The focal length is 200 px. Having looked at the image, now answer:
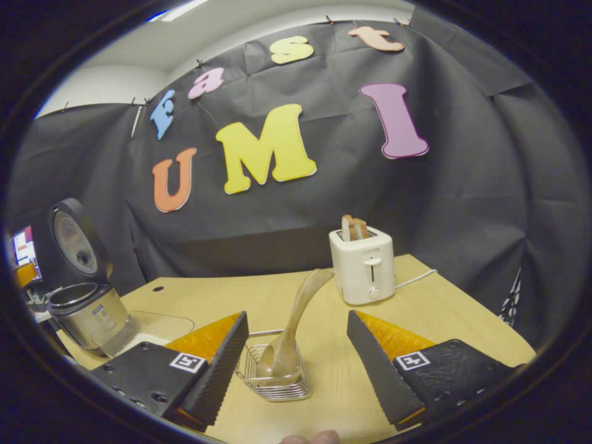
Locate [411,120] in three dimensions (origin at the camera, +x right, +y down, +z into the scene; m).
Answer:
(0.364, -0.380, 0.496)

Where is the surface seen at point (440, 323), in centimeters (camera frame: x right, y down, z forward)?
(26.4, 19.8, 24.9)

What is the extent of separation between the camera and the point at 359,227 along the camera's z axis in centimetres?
48.0

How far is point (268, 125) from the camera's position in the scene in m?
0.66

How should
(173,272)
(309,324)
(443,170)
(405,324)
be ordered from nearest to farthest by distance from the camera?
(405,324), (309,324), (443,170), (173,272)

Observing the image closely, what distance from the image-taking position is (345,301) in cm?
41.0

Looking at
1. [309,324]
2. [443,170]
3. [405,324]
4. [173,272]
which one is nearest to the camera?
[405,324]

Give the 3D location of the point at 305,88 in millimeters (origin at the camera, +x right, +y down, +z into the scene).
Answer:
(37, -568, 600)

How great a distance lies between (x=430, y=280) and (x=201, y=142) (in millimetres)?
1033

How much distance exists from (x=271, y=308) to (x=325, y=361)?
0.785 ft

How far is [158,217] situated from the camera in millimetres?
873

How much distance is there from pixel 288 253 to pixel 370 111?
619 millimetres

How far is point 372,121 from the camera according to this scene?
539 mm

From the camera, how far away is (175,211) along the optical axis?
838 millimetres

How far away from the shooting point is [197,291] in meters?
0.64

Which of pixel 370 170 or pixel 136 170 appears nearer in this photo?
pixel 370 170

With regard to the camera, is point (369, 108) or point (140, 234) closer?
point (369, 108)

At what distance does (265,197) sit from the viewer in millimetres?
694

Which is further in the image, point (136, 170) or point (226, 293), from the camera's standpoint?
point (136, 170)

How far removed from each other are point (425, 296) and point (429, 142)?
1.678 feet

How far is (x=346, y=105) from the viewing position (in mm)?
560

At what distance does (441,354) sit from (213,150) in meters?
0.92

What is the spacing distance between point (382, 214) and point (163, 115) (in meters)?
1.34
